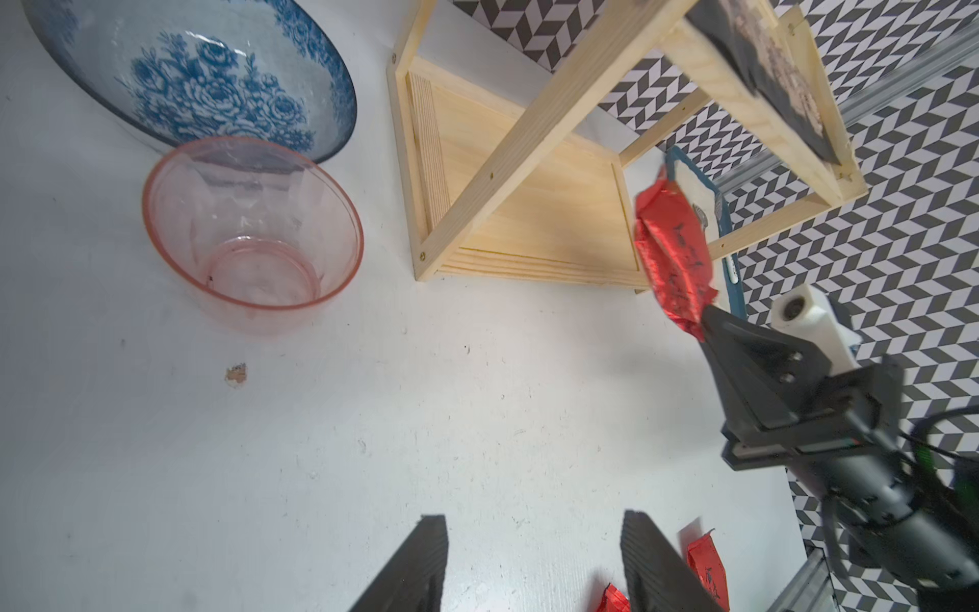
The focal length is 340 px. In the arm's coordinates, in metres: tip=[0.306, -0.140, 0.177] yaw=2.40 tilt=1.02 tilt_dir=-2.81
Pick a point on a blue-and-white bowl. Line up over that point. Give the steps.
Blue-and-white bowl: at (199, 69)
Where the gripper would land: (361, 496)
Offset right in the image ≈ -0.130 m
Offset up in the image ≈ 0.216 m
Image right, in the arm's axes = (cos(yaw), sin(yaw)) = (cos(2.40), sin(2.40)) = (-0.737, 0.675)
Image up, in the arm's axes = (-sin(yaw), cos(yaw)) = (-0.675, -0.737)
Move = offset right * image right + offset up * image up = -0.130 * (-0.737, 0.675) + 0.216 * (-0.675, -0.737) = (-0.050, -0.247) m
Goal = tip + move = (0.306, -0.140) + (-0.050, -0.247) = (0.256, -0.387) m
Length of the move = sqrt((-0.050)^2 + (-0.247)^2) = 0.252 m
Lined up before moving (within 0.02 m)? 0.252 >= 0.02, so no
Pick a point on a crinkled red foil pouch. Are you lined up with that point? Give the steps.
Crinkled red foil pouch: at (671, 243)
Where the gripper would land: (361, 496)
Offset right in the image ≈ 0.110 m
Offset up in the image ≈ 0.130 m
Image right, in the arm's axes = (cos(yaw), sin(yaw)) = (cos(2.40), sin(2.40)) = (-0.737, 0.675)
Image up, in the arm's axes = (-sin(yaw), cos(yaw)) = (-0.675, -0.737)
Move = offset right * image right + offset up * image up = 0.110 * (-0.737, 0.675) + 0.130 * (-0.675, -0.737) = (-0.169, -0.022) m
Goal = tip + move = (0.306, -0.140) + (-0.169, -0.022) = (0.137, -0.162) m
Length of the move = sqrt((-0.169)^2 + (-0.022)^2) = 0.170 m
Lined up (within 0.02 m)? 0.170 >= 0.02, so no
